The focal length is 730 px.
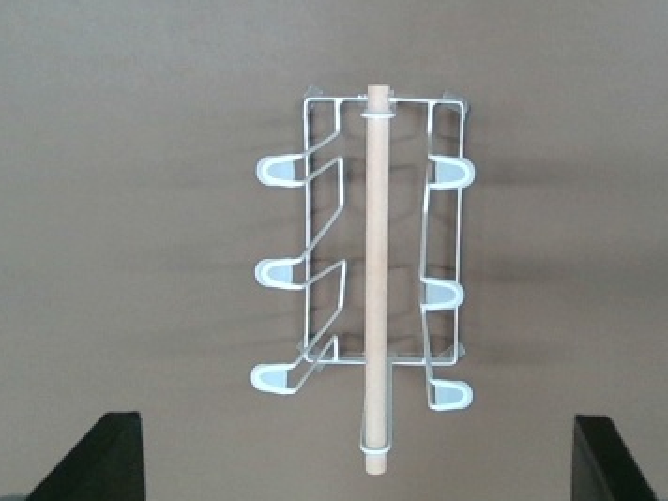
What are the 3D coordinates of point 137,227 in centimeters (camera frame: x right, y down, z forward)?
(-16.8, -2.1, 64.5)

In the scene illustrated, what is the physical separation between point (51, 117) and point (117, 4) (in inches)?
4.37

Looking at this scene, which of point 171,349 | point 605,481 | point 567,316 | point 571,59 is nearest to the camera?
point 605,481

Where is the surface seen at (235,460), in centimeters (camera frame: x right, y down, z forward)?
(-8.8, 18.9, 68.9)

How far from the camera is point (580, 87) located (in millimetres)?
579

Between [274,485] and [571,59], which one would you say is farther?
[274,485]

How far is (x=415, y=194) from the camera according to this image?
0.61m

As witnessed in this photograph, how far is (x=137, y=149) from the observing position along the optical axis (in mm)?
629

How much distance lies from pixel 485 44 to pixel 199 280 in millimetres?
317

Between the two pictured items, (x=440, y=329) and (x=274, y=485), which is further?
(x=274, y=485)

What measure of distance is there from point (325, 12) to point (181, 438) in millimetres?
399

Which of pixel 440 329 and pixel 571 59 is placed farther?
pixel 440 329

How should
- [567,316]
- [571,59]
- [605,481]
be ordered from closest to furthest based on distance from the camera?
[605,481]
[571,59]
[567,316]

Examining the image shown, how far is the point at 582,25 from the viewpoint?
567 millimetres

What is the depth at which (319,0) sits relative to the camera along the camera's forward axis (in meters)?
0.58

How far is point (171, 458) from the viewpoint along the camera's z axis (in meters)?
0.69

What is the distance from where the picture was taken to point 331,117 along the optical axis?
0.60 meters

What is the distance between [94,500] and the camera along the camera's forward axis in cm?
13.7

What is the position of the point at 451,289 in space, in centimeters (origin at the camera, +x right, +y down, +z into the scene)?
(7.6, 2.5, 46.6)

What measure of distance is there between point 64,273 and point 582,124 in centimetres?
46.4

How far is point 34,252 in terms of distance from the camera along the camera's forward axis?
2.164 ft

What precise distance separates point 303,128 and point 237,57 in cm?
8.0

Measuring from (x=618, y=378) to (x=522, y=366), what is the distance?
0.09 meters
